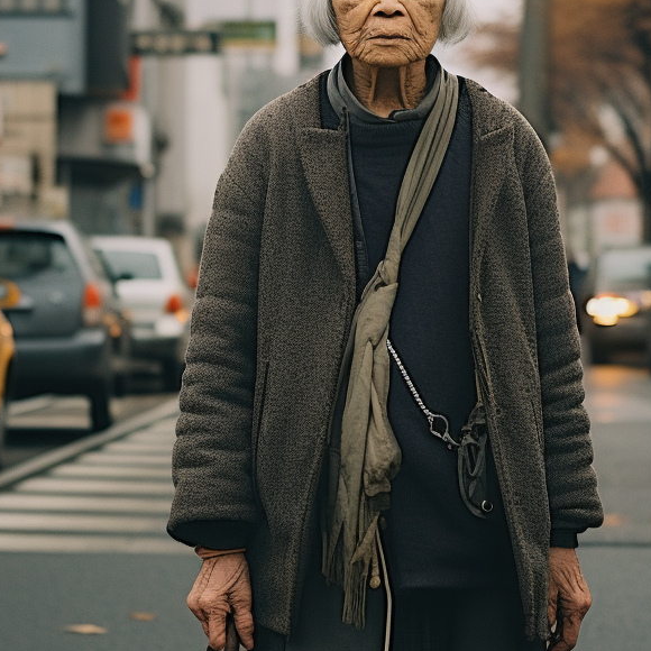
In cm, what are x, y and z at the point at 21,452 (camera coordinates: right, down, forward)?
(-201, 84, 1285)

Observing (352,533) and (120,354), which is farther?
(120,354)

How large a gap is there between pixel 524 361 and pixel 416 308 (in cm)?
17

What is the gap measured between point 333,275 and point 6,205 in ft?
123

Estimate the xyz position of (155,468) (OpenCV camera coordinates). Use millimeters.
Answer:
(-1019, 858, 11632)

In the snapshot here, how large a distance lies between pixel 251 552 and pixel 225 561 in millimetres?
46

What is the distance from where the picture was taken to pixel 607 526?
8.97 m

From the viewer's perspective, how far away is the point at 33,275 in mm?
14164

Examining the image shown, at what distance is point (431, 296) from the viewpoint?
271cm

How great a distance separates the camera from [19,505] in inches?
383

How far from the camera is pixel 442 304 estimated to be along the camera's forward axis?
107 inches

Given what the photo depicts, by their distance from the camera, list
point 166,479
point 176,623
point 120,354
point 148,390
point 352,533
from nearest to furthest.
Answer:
1. point 352,533
2. point 176,623
3. point 166,479
4. point 120,354
5. point 148,390

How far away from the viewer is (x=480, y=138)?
109 inches

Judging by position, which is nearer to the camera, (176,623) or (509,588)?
(509,588)

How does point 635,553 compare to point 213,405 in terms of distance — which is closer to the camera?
point 213,405

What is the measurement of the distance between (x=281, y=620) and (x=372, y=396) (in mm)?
344

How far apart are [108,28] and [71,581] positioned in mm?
38332

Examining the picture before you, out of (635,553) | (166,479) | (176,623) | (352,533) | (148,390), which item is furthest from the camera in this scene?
(148,390)

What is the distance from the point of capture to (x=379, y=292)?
8.78 feet

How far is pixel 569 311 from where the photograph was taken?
9.23 feet

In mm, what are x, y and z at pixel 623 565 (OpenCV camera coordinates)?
(1232, 991, 7941)

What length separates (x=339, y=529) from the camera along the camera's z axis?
2670mm

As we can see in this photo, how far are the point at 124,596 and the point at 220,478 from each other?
4575 millimetres
